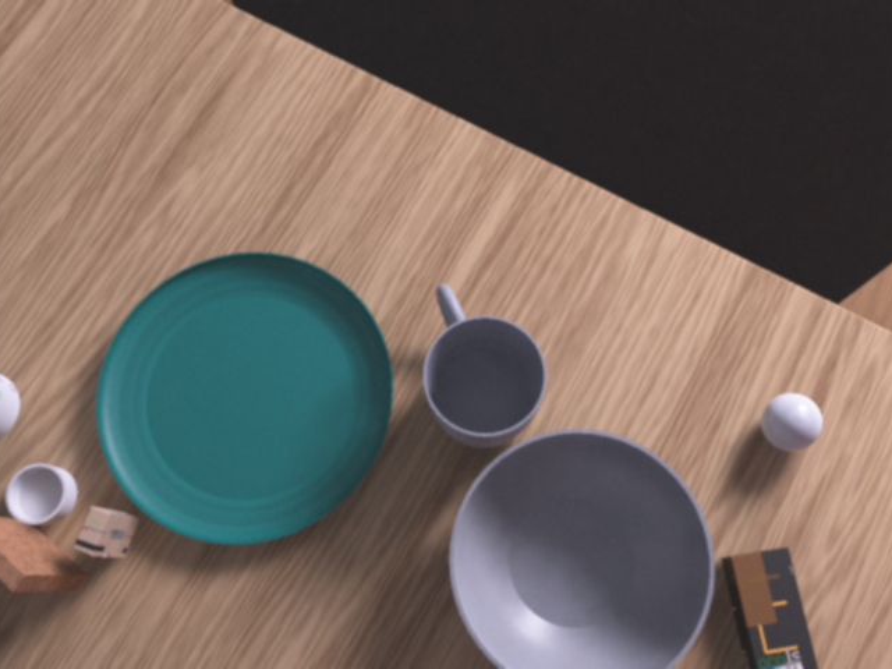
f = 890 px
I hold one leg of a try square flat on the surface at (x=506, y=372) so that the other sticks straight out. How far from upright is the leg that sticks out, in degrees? 0
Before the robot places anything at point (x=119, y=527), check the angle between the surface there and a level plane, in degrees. 90
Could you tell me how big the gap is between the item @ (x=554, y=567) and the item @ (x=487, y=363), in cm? 0.7
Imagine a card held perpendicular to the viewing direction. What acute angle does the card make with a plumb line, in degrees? 74
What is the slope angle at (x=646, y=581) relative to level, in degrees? 33
